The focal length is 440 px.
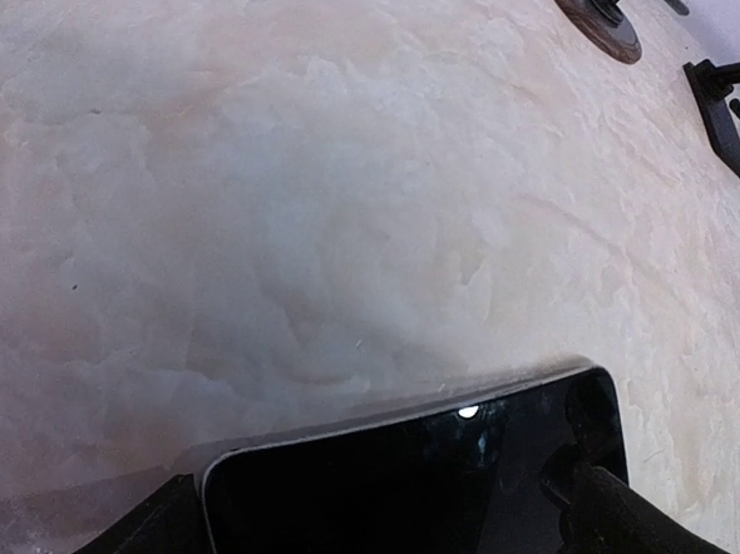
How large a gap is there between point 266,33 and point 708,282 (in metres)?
0.270

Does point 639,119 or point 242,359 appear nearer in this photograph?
point 242,359

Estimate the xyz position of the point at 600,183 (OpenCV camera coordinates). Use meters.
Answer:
(0.112, -0.046, 0.193)

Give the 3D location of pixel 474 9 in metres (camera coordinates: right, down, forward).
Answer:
(0.054, -0.142, 0.200)

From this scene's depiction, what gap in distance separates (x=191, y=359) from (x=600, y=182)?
192 millimetres

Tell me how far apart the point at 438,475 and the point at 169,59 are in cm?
15.8

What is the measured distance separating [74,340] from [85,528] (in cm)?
4.9

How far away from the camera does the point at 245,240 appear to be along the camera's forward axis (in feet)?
0.400

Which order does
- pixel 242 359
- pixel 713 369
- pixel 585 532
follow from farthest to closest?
1. pixel 713 369
2. pixel 242 359
3. pixel 585 532

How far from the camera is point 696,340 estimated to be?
19.3 centimetres

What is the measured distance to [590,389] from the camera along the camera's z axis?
5.75 inches

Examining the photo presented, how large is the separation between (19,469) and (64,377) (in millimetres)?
29

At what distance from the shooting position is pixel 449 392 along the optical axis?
0.131m

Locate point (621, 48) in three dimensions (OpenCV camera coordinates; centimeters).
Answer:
(17.4, -16.1, 24.6)

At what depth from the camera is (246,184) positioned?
0.127 m

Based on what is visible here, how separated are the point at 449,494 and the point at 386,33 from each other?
175mm

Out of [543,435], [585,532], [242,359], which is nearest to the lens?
[585,532]

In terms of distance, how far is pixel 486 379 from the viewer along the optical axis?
0.451ft

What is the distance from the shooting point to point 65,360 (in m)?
0.094

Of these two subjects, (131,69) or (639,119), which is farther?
(639,119)

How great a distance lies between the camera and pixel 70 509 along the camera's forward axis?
3.28 inches

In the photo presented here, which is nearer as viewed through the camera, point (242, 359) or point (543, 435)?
point (242, 359)

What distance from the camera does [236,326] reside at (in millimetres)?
114
